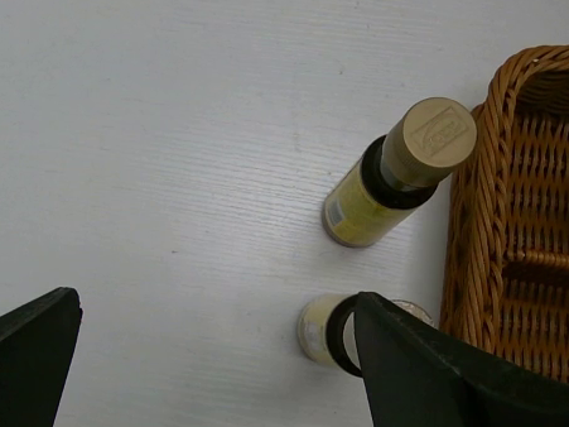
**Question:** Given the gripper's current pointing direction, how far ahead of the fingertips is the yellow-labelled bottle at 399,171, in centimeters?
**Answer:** 6.6 centimeters

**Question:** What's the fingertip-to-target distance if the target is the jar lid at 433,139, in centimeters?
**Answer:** 10.1 centimeters

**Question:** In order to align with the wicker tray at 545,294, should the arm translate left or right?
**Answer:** right

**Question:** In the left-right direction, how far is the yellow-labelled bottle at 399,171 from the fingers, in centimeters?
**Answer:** right 7.1 centimeters

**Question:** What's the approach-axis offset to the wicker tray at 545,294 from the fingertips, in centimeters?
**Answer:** 9.3 centimeters

